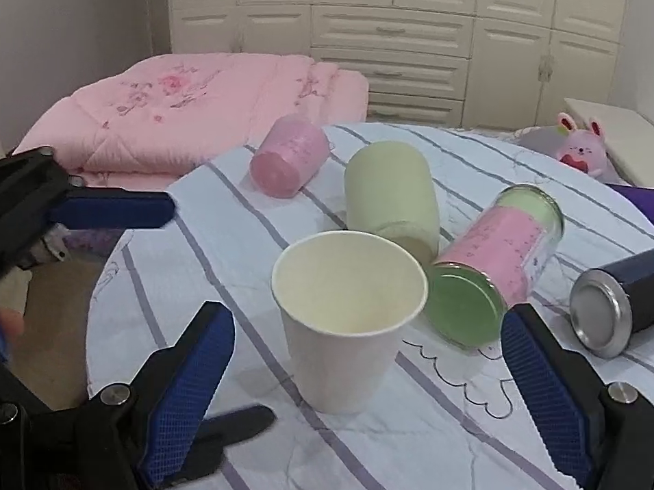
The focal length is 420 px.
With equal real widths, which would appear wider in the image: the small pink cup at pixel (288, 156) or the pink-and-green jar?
the pink-and-green jar
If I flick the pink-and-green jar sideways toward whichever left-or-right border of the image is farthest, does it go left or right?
left
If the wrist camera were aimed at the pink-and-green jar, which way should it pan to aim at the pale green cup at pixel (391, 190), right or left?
left
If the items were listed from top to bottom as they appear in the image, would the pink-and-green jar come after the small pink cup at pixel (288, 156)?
yes
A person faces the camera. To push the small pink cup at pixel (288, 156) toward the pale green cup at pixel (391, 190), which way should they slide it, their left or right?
left
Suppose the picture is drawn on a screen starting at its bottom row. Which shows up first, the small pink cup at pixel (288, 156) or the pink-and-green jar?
the pink-and-green jar
